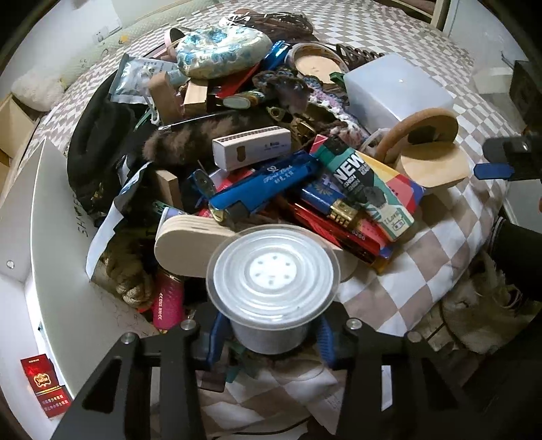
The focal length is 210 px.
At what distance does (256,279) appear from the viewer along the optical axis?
0.265 feet

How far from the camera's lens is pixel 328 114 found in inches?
6.12

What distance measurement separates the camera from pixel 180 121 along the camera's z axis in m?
0.13

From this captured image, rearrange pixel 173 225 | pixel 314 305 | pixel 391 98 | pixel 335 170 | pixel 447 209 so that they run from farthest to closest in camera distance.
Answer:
pixel 447 209 > pixel 391 98 > pixel 335 170 > pixel 173 225 > pixel 314 305

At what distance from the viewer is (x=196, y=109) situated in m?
0.13

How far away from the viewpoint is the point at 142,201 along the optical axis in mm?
137

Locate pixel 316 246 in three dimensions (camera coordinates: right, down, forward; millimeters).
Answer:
(21, 6, 91)

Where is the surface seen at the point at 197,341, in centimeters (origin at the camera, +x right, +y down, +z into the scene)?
(-2.7, 4.2, 6.8)

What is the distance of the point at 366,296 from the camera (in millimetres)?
152

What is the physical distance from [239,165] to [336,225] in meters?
0.07

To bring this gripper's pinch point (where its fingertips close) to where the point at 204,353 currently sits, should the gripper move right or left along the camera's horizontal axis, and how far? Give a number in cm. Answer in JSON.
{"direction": "left", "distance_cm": 2.3}

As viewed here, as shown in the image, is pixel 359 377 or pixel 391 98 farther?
pixel 391 98

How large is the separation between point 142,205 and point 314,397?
0.691ft

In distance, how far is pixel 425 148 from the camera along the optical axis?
0.446 ft

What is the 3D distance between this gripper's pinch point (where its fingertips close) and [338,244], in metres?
0.05

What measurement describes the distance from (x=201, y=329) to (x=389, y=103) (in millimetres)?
230

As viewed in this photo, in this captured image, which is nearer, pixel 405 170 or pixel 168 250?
pixel 168 250

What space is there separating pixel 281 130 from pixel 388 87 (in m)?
0.14

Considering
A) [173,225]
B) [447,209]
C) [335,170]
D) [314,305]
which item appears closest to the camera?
[314,305]

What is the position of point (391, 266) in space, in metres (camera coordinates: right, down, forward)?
(0.107, 0.030, 0.158)

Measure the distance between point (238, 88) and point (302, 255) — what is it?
14.0 centimetres

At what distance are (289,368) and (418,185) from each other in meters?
0.17

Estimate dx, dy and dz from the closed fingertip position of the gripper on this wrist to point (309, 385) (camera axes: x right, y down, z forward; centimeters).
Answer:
(3.4, 9.3, 0.6)

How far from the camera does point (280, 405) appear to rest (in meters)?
0.13

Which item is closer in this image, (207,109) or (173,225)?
(173,225)

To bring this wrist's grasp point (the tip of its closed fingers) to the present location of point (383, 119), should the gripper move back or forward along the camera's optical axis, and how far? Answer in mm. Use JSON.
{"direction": "forward", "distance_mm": 29}

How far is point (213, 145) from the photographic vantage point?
12.2cm
